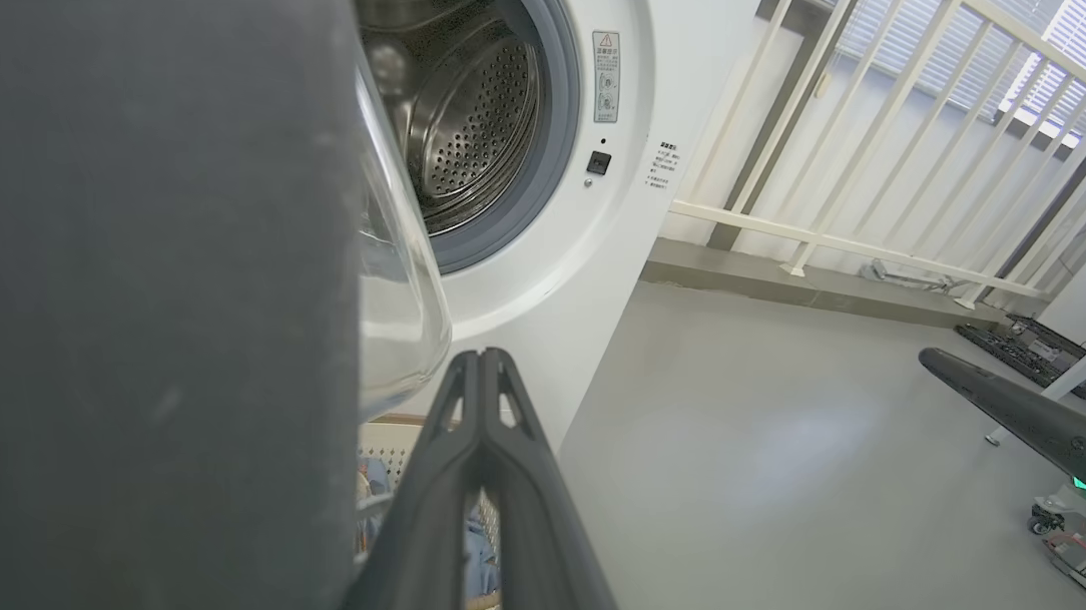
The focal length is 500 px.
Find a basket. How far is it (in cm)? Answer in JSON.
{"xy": [387, 437], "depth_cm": 55.9}
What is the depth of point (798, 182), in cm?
141.3
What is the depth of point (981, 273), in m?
1.673
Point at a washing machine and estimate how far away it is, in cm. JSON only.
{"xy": [556, 36], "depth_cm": 41.8}
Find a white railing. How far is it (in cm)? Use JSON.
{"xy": [1010, 181], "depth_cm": 150.1}
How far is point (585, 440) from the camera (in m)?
0.792
